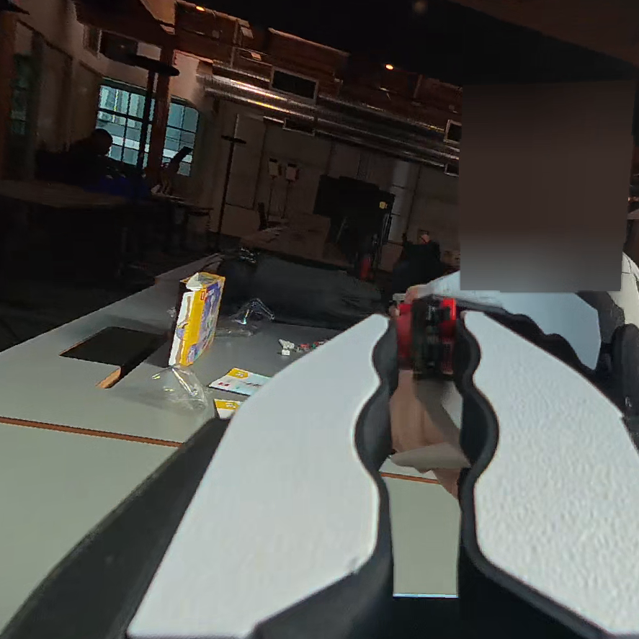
**The surface at (x=24, y=559) or the surface at (x=8, y=87), farther from camera?**
The surface at (x=8, y=87)

**depth check: the surface at (x=25, y=336) vs the surface at (x=18, y=599), which is farther**
The surface at (x=25, y=336)

**If you measured straight from the surface at (x=18, y=599) to the surface at (x=83, y=612) with a ruler, what would you get?**
0.448 meters

**In this picture, how far from the camera is the surface at (x=131, y=609)?**
0.069 meters

**Distance of the surface at (x=233, y=285) from camera < 0.94 meters? Answer yes or no.**
No

**how far away is the surface at (x=25, y=336) from the surface at (x=24, y=559)**
3.317 meters

